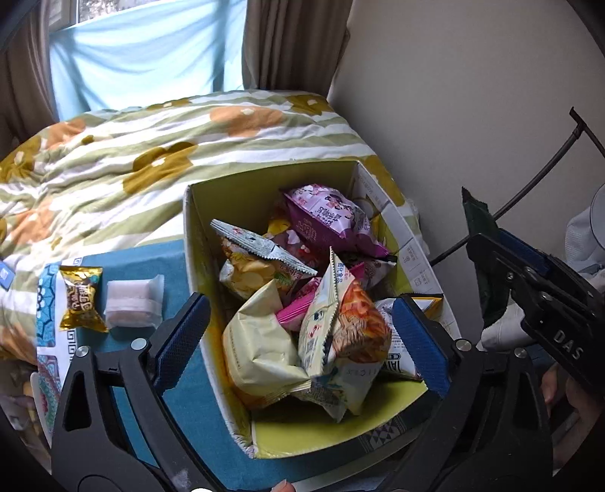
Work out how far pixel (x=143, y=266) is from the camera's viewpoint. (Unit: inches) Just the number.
12.6
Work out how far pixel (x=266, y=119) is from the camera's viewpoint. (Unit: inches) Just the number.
34.4
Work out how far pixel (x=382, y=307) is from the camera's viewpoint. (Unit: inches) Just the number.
9.4
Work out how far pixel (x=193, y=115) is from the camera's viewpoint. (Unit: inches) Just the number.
32.2
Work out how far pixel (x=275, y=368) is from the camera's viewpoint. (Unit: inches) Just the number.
6.5
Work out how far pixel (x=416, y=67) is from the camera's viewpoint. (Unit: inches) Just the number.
25.2
